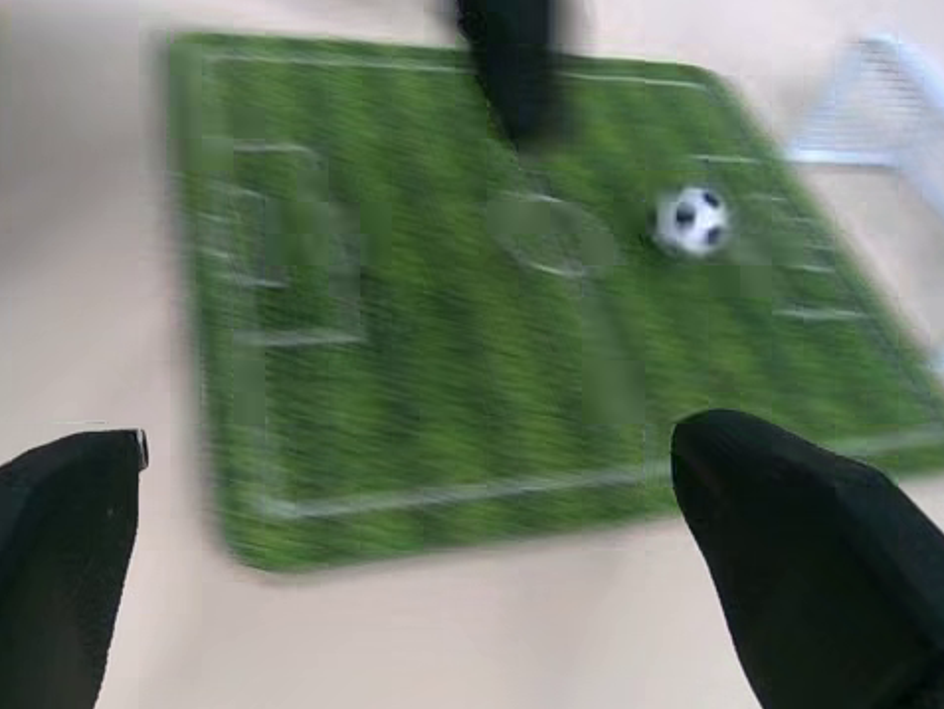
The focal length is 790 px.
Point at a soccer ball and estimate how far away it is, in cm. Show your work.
Pixel: (689, 218)
Opposite edges: (652, 222), (729, 222)
Size in pixels = 729 - 652 = 77 px
Actual size ≈ 2.4 cm
Distance = focal length * actual size / size in pixels = 790 * 2.4 / 77 = 24.6 cm
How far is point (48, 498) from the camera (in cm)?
7.5
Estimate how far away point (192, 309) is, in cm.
20.6
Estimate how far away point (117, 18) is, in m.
0.273
